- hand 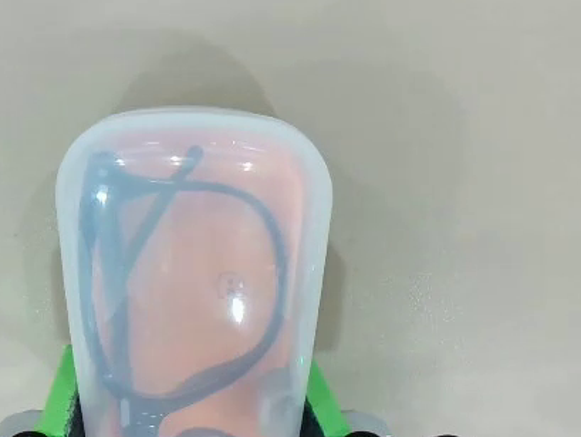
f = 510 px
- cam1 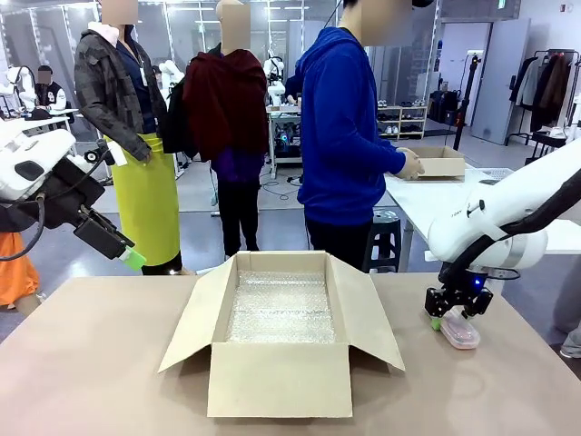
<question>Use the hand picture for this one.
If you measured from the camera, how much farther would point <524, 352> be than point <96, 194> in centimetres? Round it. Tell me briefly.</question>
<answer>Around 6 centimeters, I think.</answer>
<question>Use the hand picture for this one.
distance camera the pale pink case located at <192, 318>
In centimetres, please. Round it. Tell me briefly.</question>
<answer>11 centimeters.</answer>
